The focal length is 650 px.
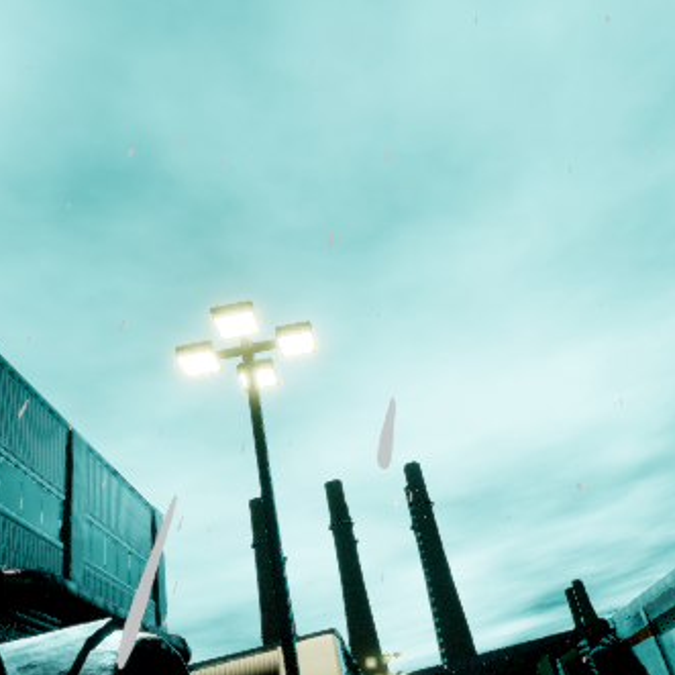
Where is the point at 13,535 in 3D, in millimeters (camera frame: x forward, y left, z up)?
(18124, 8425, -5357)

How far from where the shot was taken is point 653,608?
2080 inches

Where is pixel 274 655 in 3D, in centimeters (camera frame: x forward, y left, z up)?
(1099, 102, -549)

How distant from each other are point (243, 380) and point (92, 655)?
1015cm

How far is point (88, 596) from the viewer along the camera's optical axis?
18773mm

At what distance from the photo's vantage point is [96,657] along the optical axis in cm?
276

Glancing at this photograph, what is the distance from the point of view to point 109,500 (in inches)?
994

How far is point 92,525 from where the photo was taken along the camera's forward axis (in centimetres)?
2351

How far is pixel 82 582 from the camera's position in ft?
68.6

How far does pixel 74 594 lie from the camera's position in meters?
18.0

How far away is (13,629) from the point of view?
55.7ft

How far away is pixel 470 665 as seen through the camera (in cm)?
6355

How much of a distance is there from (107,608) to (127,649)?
69.4ft

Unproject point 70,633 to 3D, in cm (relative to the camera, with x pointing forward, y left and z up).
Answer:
(298, 116, -133)
